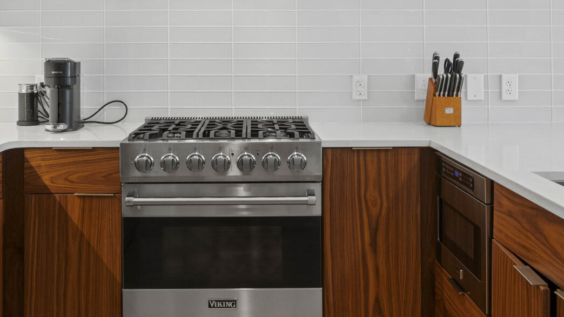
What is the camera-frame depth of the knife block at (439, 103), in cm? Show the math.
Opposite edges: (435, 80), (435, 126)
Real size parallel to the image plane ≈ 19.7 cm
Size in the image = 126 - 80 = 46 px
Focal length ≈ 730 px
Depth = focal length * real size / size in the image = 730 * 19.7 / 46 = 312.6 cm
